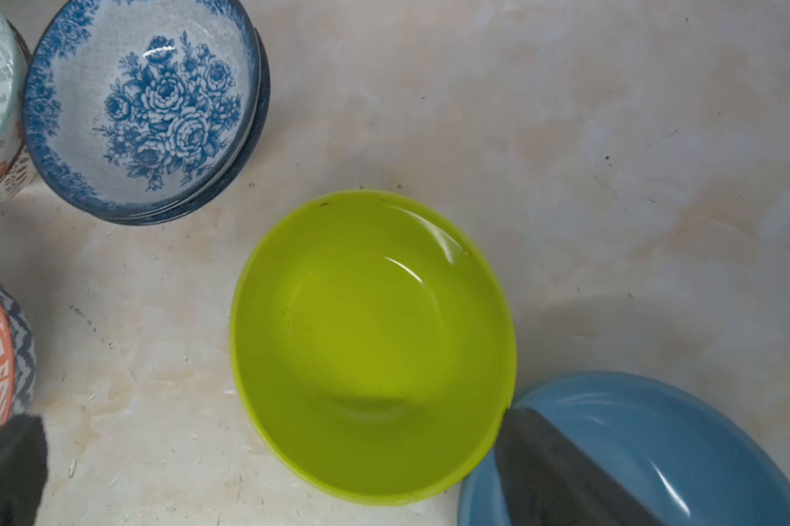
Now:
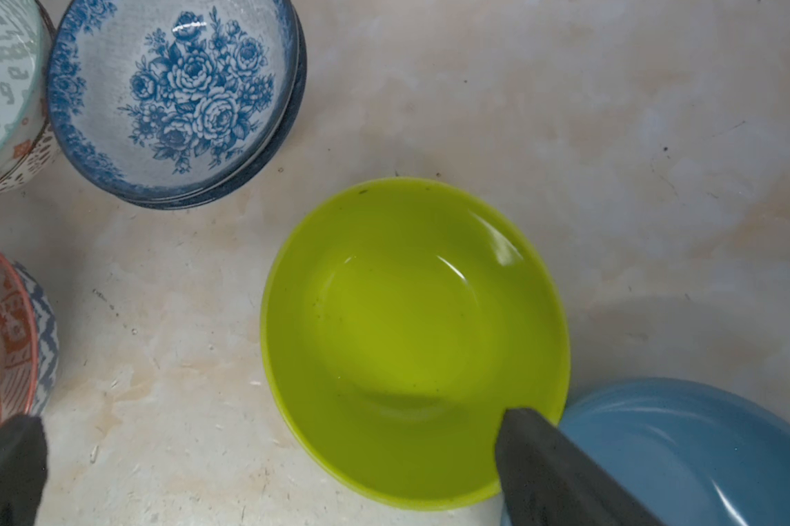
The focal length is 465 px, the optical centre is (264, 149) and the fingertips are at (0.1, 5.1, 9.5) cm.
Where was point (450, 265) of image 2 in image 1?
[411, 272]
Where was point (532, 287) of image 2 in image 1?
[482, 291]
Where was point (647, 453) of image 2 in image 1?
[596, 444]
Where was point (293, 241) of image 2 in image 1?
[259, 253]
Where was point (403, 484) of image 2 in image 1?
[369, 484]
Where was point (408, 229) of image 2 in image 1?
[367, 239]
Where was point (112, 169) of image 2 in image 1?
[87, 187]
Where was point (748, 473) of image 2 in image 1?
[685, 459]
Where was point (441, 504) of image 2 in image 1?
[401, 498]
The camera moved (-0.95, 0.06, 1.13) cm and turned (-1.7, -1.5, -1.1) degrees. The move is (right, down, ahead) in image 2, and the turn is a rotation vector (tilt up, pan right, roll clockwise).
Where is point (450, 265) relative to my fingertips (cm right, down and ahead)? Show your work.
Same point in image 1: (411, 272)
Lens distortion: small
Without the rotation = (411, 272) rotated by (1.7, 1.5, 1.1) degrees = (421, 261)
Disparity in x = 421 - 450 = -29 px
Pixels from centre = 421 - 264 = 157 px
Depth = (focal length · move right - pixels from centre · move ahead) / disparity = (465 · (-0.95) - 157 · 1.13) / (-29) = (-441.75 - 177.41) / (-29) = -619.16 / (-29) = 21.4 cm
Right of the camera ≈ 8.5 cm
Down from the camera ≈ 4.9 cm
From the fingertips = (right, down, depth) - fingertips = (8.5, 4.9, 21.4) - (0.1, 5.1, 9.5) = (8.4, -0.2, 11.9) cm
Between the fingers? no
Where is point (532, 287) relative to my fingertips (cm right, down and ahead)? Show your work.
Same point in image 1: (482, 291)
Lens distortion: small
Without the rotation = (482, 291) rotated by (1.7, 1.5, 1.1) degrees = (492, 282)
Disparity in x = 492 - 532 = -40 px
Pixels from centre = 492 - 264 = 228 px
Depth = (focal length · move right - pixels from centre · move ahead) / disparity = (465 · (-0.95) - 228 · 1.13) / (-40) = (-441.75 - 257.64) / (-40) = -699.39 / (-40) = 17.5 cm
Right of the camera ≈ 10.1 cm
Down from the camera ≈ 4.8 cm
From the fingertips = (right, down, depth) - fingertips = (10.1, 4.8, 17.5) - (0.1, 5.1, 9.5) = (10.0, -0.3, 8.0) cm
Between the fingers? no
